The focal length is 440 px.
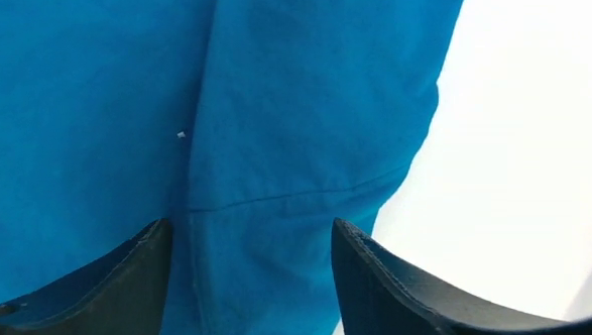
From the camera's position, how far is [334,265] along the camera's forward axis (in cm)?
14.2

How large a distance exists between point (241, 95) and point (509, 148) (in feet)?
0.518

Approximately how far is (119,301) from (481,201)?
20.0cm

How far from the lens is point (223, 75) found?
144 millimetres

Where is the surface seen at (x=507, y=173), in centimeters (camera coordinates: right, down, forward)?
(11.1, 0.3, 24.1)

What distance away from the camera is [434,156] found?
0.211 meters

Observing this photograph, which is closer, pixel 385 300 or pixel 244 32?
pixel 385 300

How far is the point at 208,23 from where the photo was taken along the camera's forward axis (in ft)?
0.470

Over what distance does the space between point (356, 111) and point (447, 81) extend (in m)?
0.062

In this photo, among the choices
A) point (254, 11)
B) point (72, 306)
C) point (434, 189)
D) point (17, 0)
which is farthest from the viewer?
point (434, 189)

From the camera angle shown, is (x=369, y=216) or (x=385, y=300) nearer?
(x=385, y=300)

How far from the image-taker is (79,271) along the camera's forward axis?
9.2 cm

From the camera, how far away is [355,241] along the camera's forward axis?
0.119 metres

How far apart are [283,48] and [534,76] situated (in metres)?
0.150

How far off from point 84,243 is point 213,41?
79mm

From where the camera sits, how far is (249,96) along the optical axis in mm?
148

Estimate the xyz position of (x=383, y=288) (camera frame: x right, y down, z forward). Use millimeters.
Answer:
(17, 24, 89)

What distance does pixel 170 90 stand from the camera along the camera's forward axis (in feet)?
0.465

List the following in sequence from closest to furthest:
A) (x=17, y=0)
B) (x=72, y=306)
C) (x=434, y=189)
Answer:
(x=72, y=306)
(x=17, y=0)
(x=434, y=189)

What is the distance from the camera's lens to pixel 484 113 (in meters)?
0.221

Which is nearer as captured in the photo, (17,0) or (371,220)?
(17,0)

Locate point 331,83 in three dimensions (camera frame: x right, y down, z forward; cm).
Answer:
(1.2, -3.0, 15.8)
